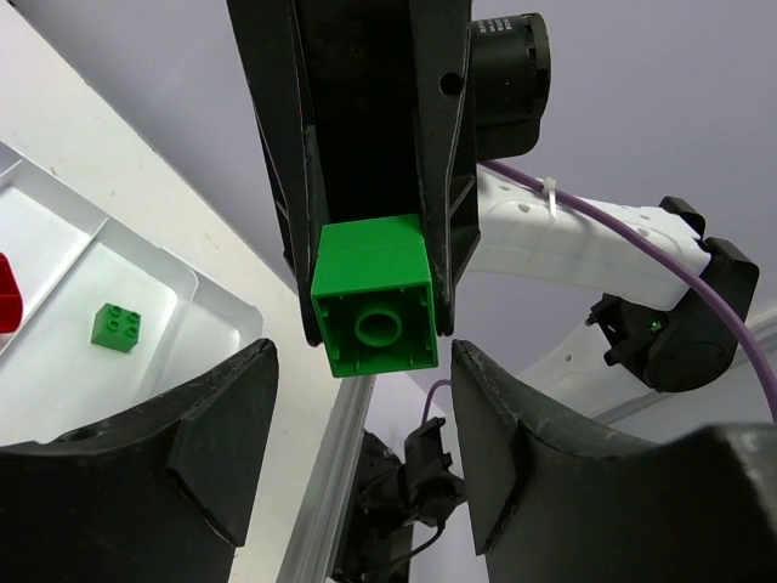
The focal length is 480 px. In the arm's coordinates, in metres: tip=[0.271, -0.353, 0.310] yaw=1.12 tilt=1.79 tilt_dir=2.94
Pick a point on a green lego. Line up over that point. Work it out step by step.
Green lego: at (373, 300)
Spot straight below the gripper: (362, 349)
Error right in the image: about -0.014 m (as if seen from straight overhead; perspective puts the point's pixel right of the landing spot)
Error up in the image: about -0.007 m (as if seen from straight overhead; perspective puts the point's pixel above the landing spot)
Image right, in the arm's axes = (cos(yaw), sin(yaw)) = (cos(1.12), sin(1.12)) = (0.436, 0.900)
Image up, in the arm's axes = (-sin(yaw), cos(yaw)) = (-0.900, 0.436)
Move = error right * image right + error up * image up = -0.014 * (0.436, 0.900) + (-0.007) * (-0.900, 0.436) = (0.000, -0.016) m
Target = tip + move = (0.271, -0.353) + (0.000, -0.016) = (0.271, -0.369) m
Distance to move = sqrt(0.000^2 + (-0.016)^2) = 0.016 m
Lined up already (within 0.02 m)? 0.016 < 0.02, so yes
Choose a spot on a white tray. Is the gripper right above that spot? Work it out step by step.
White tray: at (77, 260)
Spot straight below the gripper: (362, 349)
Error right in the image: about -0.105 m
Error up in the image: about 0.265 m
Image right, in the arm's axes = (cos(yaw), sin(yaw)) = (cos(1.12), sin(1.12)) = (0.436, 0.900)
Image up, in the arm's axes = (-sin(yaw), cos(yaw)) = (-0.900, 0.436)
Move = error right * image right + error up * image up = -0.105 * (0.436, 0.900) + 0.265 * (-0.900, 0.436) = (-0.284, 0.021) m
Target = tip + move = (0.271, -0.353) + (-0.284, 0.021) = (-0.013, -0.332) m
Distance to move = sqrt((-0.284)^2 + 0.021^2) = 0.285 m
Lined up (within 0.02 m)? 0.285 >= 0.02, so no
